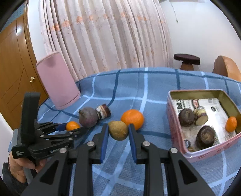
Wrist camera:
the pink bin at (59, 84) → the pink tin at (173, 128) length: 378 millimeters
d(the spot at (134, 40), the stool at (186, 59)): 1102 millimeters
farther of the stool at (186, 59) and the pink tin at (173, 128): the stool
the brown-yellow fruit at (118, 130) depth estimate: 112 millimeters
